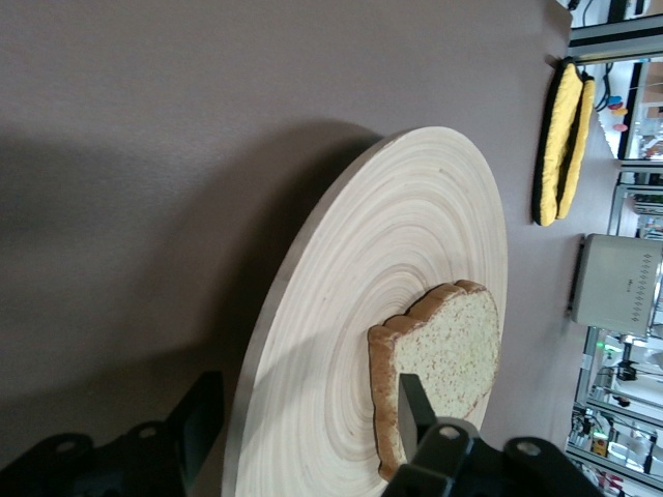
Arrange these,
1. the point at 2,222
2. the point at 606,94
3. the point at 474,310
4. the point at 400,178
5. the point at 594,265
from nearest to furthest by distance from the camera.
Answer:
the point at 2,222
the point at 400,178
the point at 474,310
the point at 606,94
the point at 594,265

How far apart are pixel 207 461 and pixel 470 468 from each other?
13.1cm

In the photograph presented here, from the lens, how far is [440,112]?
315mm

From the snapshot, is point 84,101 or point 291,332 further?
point 291,332

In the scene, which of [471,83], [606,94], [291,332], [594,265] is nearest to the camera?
[291,332]

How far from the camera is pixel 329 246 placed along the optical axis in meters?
0.17

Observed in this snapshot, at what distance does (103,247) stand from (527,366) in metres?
0.78

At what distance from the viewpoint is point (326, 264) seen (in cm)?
18.2

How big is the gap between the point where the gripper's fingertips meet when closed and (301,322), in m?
0.03

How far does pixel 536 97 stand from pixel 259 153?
474mm

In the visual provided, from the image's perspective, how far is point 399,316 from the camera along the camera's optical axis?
270mm

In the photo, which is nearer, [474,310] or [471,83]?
[474,310]

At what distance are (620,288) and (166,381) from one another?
1153 mm

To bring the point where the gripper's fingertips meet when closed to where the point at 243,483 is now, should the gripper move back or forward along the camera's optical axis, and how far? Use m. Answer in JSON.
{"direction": "back", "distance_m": 0.018}

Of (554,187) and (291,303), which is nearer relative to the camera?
(291,303)

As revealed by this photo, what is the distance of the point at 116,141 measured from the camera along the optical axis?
0.13 meters

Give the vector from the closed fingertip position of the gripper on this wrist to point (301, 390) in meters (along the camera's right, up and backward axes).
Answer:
(-0.006, -0.005, -0.031)

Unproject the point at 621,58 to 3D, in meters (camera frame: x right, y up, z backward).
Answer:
(0.394, 0.268, -0.549)

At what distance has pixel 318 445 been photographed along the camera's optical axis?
22.0cm

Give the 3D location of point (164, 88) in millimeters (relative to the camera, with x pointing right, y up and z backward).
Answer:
(-61, 59, -143)

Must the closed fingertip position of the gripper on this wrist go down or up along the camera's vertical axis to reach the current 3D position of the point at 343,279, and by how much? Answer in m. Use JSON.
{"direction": "up", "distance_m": 0.049}

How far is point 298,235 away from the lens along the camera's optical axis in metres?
0.15

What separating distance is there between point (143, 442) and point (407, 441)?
0.272 ft

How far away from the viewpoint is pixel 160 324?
6.13 inches

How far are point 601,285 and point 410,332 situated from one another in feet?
3.31

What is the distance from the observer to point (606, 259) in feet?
3.38

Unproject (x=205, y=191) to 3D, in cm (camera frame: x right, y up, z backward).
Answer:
(-5.2, 2.5, -16.3)
